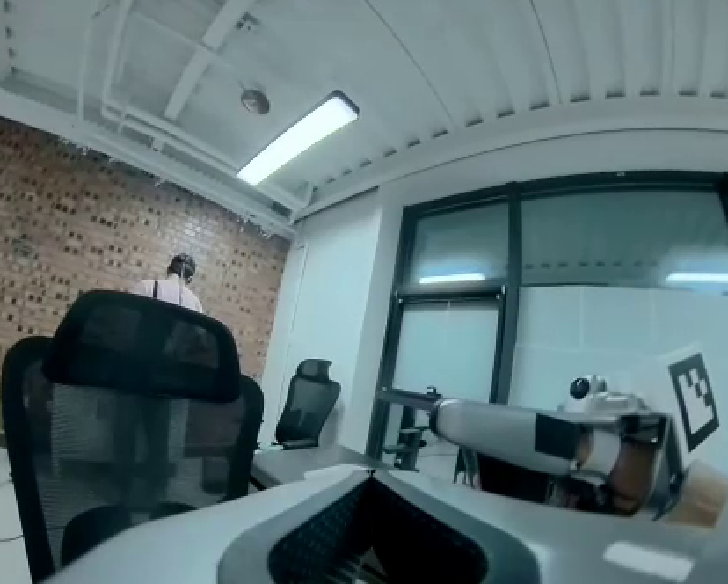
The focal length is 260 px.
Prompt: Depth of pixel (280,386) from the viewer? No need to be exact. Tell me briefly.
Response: 8ft or so.

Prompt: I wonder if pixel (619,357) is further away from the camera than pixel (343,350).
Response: No

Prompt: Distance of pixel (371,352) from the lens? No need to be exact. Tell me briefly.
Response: It's about 7ft away.

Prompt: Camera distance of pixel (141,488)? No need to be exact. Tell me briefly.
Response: Roughly 1ft.

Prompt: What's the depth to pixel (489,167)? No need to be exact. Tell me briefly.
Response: Roughly 6ft from the viewpoint.

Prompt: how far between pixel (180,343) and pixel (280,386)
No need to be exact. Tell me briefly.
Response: They're about 7ft apart.

